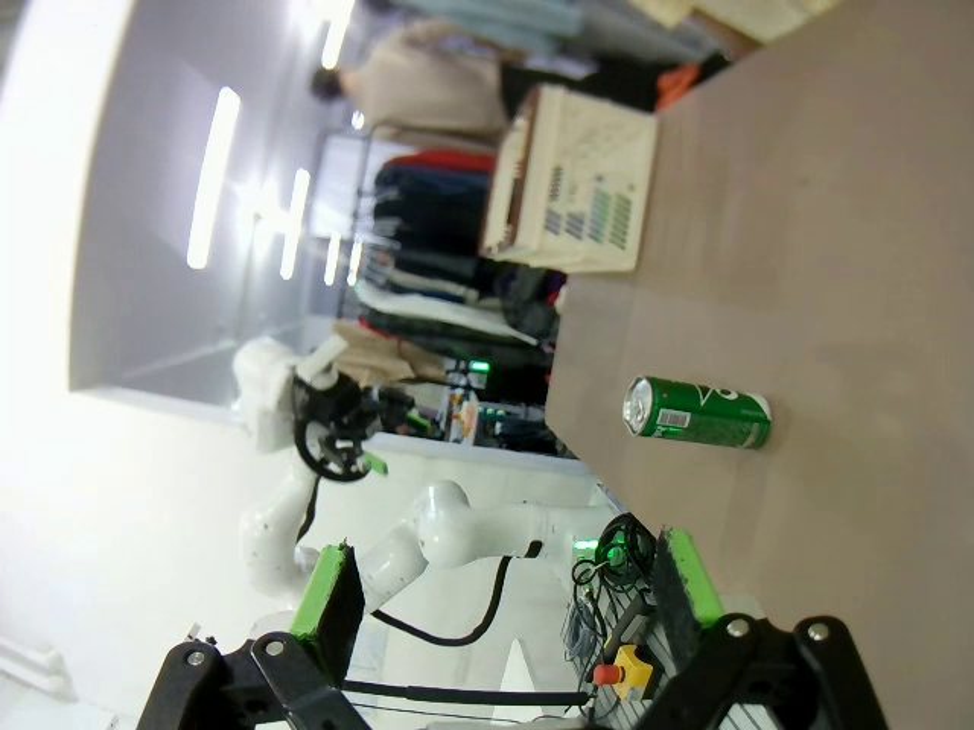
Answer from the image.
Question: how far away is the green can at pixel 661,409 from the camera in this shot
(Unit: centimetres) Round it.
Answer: Roughly 43 cm.

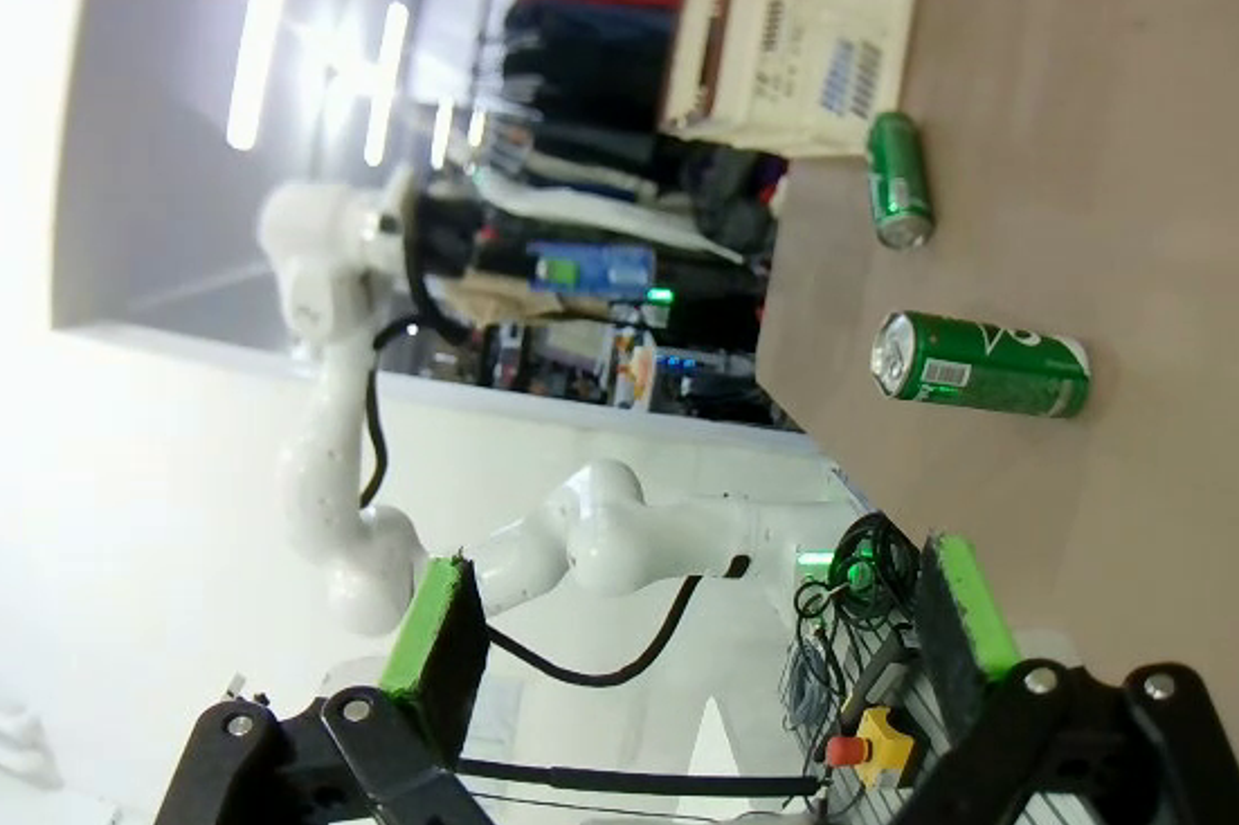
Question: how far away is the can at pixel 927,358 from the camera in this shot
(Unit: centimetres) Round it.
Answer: Roughly 43 cm.

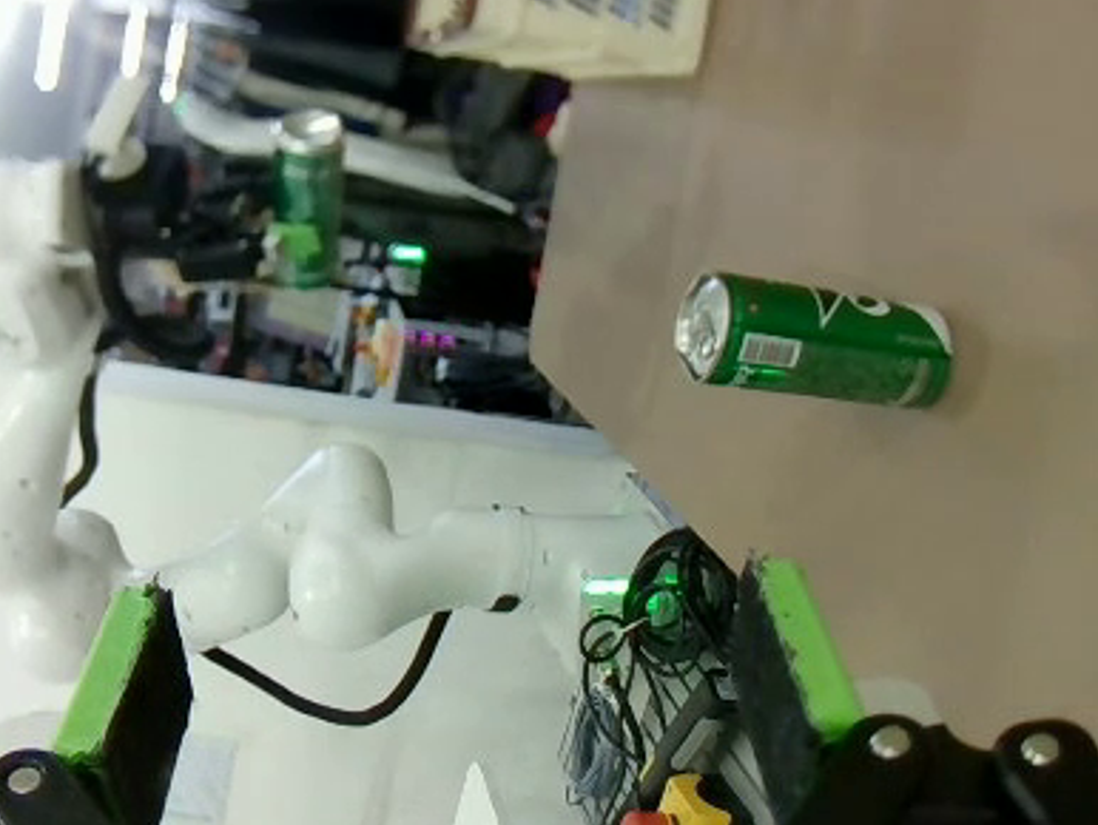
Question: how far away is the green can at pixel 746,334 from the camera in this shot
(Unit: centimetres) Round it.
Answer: Roughly 43 cm.

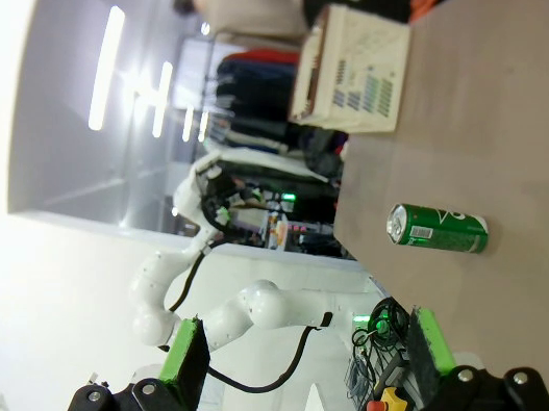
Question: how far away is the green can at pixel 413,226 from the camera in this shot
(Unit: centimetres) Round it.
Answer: Roughly 43 cm.

